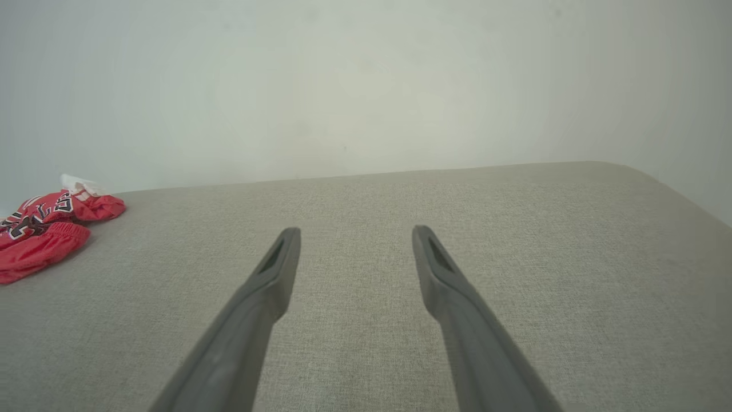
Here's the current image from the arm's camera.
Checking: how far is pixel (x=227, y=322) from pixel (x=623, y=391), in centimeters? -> 23.6 cm
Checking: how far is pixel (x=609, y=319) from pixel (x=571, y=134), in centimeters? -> 48.8 cm
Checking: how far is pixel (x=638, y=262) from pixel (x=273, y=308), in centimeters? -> 32.0 cm
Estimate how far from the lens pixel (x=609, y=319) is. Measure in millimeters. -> 205 mm
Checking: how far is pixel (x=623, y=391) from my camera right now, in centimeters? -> 16.7 cm
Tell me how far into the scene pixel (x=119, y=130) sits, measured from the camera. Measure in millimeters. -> 635 mm
